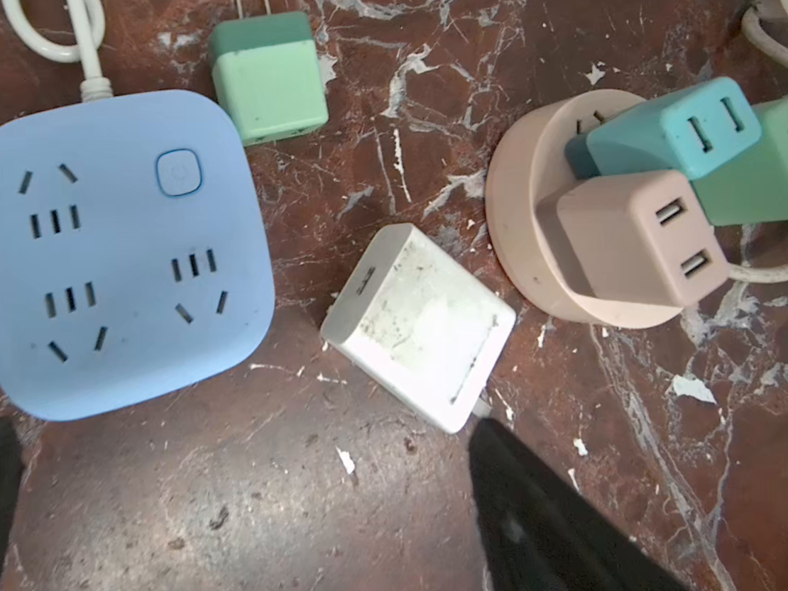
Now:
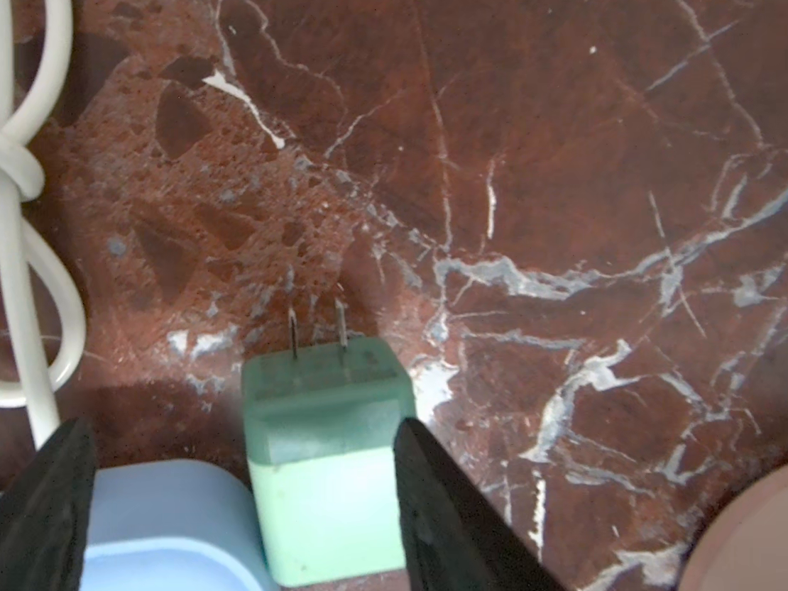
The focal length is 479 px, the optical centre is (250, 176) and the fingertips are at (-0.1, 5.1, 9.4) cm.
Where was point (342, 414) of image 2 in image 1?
[272, 26]
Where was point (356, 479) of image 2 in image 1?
[289, 60]
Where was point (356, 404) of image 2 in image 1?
[279, 21]
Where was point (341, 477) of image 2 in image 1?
[280, 59]
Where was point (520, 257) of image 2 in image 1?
out of view
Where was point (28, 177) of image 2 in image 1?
out of view
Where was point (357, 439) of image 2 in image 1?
[283, 38]
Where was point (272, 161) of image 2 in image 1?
out of view
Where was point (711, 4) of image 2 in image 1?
out of view
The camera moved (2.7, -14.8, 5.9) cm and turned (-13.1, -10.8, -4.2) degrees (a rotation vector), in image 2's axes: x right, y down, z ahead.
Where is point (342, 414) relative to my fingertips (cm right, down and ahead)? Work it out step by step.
Match in image 1: (272, 26)
Lens distortion: small
Without the rotation = (272, 26) rotated by (13.1, 10.8, 4.2) degrees = (389, -107)
Shift in y = -107 - 414 = -521 px
Pixels from centre = -107 - 176 = -283 px
Depth = (focal length * move down - pixels from centre * move ahead) / shift = (479 * (-14.8) - (-283) * 5.9) / (-521) = (-7089.2 - (-1669.7)) / (-521) = -5419.5 / (-521) = 10.4 cm
Right of the camera ~ 2.0 cm
Down from the camera ~ 4.8 cm
Offset = (right, down, depth) - fingertips = (2.0, 4.8, 10.4) - (-0.1, 5.1, 9.4) = (2.1, -0.3, 1.0) cm
Would the fingertips close on that exact spot? maybe
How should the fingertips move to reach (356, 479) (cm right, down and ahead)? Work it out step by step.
Match in image 1: (289, 60)
Lens distortion: small
Without the rotation = (289, 60) rotated by (13.1, 10.8, 4.2) degrees = (405, -65)
Shift in y = -65 - 479 = -544 px
Pixels from centre = -65 - 176 = -241 px
Depth = (focal length * move down - pixels from centre * move ahead) / shift = (479 * (-14.8) - (-241) * 5.9) / (-544) = (-7089.2 - (-1421.9)) / (-544) = -5667.3 / (-544) = 10.4 cm
Right of the camera ~ 2.3 cm
Down from the camera ~ 6.2 cm
Offset = (right, down, depth) - fingertips = (2.3, 6.2, 10.4) - (-0.1, 5.1, 9.4) = (2.4, 1.1, 1.0) cm
Would the fingertips close on that exact spot? maybe
